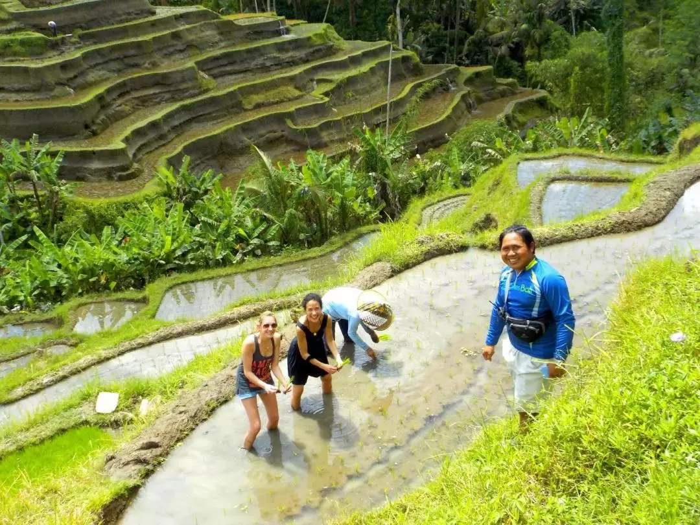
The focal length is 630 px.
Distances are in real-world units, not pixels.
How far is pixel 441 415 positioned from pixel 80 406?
11.7 feet

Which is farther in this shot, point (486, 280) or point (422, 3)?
point (422, 3)

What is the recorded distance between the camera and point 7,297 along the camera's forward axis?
10.3 meters

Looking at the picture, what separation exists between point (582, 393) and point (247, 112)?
17782 millimetres

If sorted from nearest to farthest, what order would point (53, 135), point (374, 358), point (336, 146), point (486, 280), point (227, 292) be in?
point (374, 358) < point (486, 280) < point (227, 292) < point (53, 135) < point (336, 146)

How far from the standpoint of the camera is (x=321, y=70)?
73.1ft

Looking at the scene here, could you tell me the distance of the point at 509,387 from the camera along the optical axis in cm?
481

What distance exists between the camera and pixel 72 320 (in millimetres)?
9500

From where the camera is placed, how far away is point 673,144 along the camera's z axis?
525 inches

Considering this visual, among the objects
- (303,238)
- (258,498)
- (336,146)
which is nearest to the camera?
(258,498)

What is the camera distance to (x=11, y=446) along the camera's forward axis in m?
5.52

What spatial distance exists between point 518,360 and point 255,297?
17.7 ft

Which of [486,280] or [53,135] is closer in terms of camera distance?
[486,280]

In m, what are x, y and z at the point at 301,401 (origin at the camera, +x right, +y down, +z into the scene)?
(-0.38, 1.09, 4.95)

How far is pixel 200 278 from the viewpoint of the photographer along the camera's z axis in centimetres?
1026

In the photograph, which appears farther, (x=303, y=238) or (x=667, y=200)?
(x=303, y=238)

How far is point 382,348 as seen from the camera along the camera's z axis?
218 inches

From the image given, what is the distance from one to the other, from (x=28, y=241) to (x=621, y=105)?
16269 mm

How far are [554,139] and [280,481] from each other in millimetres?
11970

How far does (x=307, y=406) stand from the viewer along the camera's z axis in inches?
192

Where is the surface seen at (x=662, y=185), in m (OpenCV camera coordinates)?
(4.05, -1.00, 8.17)

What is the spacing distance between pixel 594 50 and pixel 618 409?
69.7ft

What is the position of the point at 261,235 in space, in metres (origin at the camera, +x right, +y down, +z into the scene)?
(-1.63, -0.49, 11.57)
